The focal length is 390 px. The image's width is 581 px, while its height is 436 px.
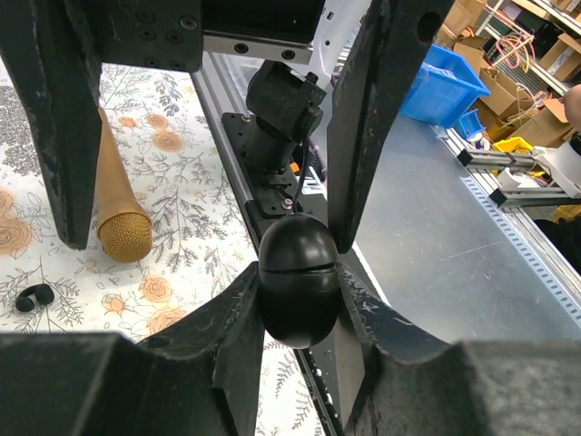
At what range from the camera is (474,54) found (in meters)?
3.146

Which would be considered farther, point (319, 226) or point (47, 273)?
point (47, 273)

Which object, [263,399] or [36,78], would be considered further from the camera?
[263,399]

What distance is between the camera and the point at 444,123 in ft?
2.842

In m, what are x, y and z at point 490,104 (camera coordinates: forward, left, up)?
(3.242, -1.699, 0.959)

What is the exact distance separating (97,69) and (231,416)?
131 mm

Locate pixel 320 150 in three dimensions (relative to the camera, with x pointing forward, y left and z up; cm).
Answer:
(62.8, -4.8, 10.8)

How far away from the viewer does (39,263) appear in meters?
0.351

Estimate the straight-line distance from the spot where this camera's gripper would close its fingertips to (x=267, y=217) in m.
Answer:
0.335

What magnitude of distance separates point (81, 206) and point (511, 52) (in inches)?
165.49

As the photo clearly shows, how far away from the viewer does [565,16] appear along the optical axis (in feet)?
10.504

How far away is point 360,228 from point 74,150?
0.452 meters

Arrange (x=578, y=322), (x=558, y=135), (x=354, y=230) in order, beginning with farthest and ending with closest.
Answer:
1. (x=558, y=135)
2. (x=578, y=322)
3. (x=354, y=230)

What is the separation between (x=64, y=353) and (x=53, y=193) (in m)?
0.098

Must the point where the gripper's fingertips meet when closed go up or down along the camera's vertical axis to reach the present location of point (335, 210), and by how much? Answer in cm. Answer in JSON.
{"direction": "up", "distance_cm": 2.3}

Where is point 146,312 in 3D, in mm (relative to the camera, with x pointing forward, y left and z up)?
(357, 130, -86)

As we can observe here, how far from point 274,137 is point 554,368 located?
47.4cm

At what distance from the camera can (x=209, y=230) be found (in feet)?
1.463

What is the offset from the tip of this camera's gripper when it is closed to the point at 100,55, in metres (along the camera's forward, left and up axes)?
(0.005, 0.077, 0.083)

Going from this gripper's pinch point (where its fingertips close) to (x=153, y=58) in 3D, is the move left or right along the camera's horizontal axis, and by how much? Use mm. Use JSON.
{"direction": "left", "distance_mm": 58}

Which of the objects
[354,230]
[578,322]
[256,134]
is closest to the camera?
[354,230]

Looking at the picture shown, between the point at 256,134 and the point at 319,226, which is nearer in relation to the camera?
the point at 319,226

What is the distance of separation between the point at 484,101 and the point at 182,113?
132.66 inches

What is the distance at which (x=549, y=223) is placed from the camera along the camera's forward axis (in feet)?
3.143

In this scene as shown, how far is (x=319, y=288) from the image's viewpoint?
0.105m

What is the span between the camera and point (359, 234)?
530mm

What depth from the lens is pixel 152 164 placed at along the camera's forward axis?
48.0 cm
